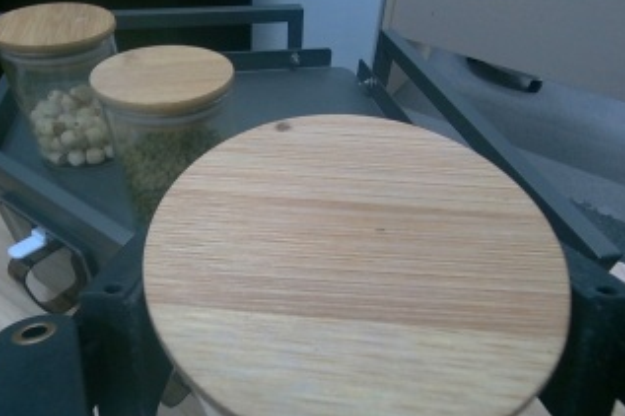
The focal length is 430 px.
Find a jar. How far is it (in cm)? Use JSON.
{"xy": [52, 38], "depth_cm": 22.1}
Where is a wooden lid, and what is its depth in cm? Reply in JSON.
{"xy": [363, 353], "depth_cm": 5.9}
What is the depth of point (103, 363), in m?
0.08
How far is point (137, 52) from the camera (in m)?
0.21
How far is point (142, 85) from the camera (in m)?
0.18
